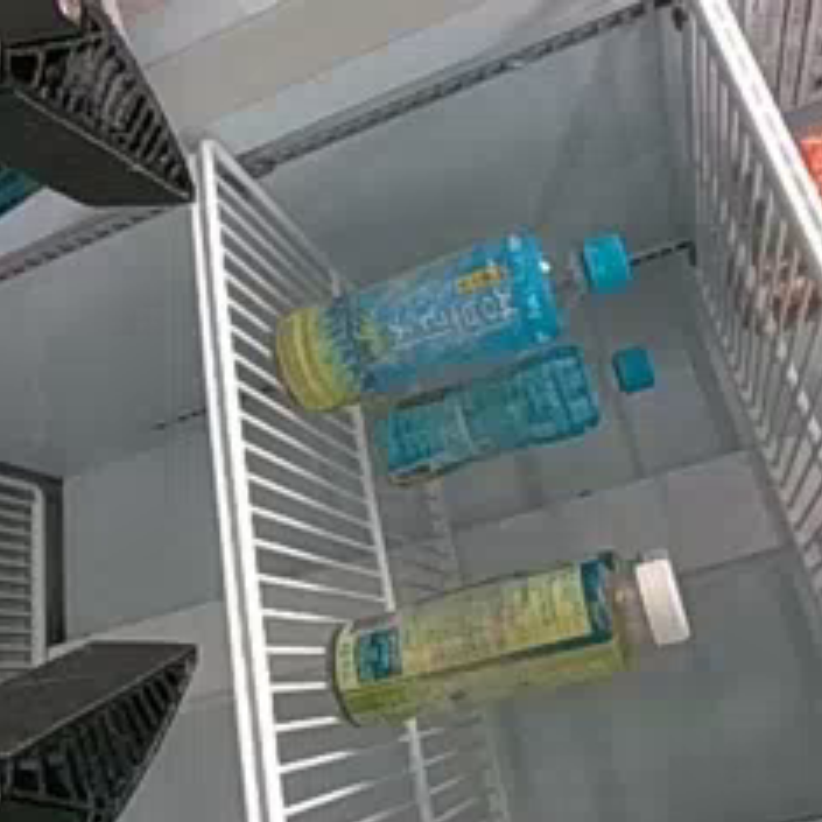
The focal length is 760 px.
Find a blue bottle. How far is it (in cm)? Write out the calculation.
Position in the image: (414, 334)
Opposite edges: (286, 379), (624, 255)
Apparent size = sqrt((624 - 286)^2 + (379 - 255)^2) = 360 px
True size: about 20.2 cm
Depth = focal length * true size / apparent size = 760 * 20.2 / 360 = 42.6 cm
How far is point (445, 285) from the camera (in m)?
0.421
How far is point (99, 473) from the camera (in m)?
0.845
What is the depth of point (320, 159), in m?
0.488
